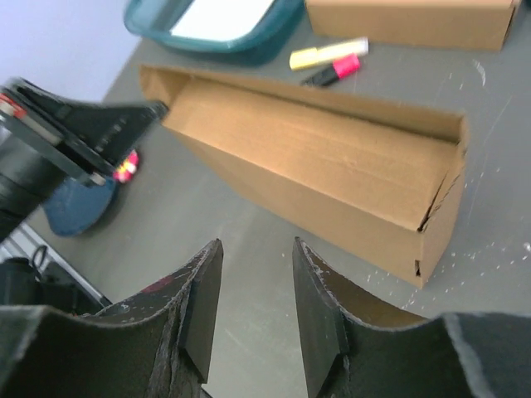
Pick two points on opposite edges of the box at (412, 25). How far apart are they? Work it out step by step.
Physical size: about 25.4 cm
Edge pixels: (312, 25), (509, 25)
Size in the image = 509 - 312 = 197 px
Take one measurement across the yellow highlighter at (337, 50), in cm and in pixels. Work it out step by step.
Physical size: about 11.5 cm
Edge pixels: (289, 62), (367, 44)
Size in the image = sqrt((367 - 289)^2 + (62 - 44)^2) = 80 px
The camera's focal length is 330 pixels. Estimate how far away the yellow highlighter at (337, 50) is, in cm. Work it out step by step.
Depth = focal length * physical size / size in the image = 330 * 11.5 / 80 = 47.4 cm
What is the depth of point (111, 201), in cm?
56.9
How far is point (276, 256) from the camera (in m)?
0.418
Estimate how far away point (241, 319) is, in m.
0.408
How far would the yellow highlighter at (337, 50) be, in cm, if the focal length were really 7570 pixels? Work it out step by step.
Depth = focal length * physical size / size in the image = 7570 * 11.5 / 80 = 1088.2 cm
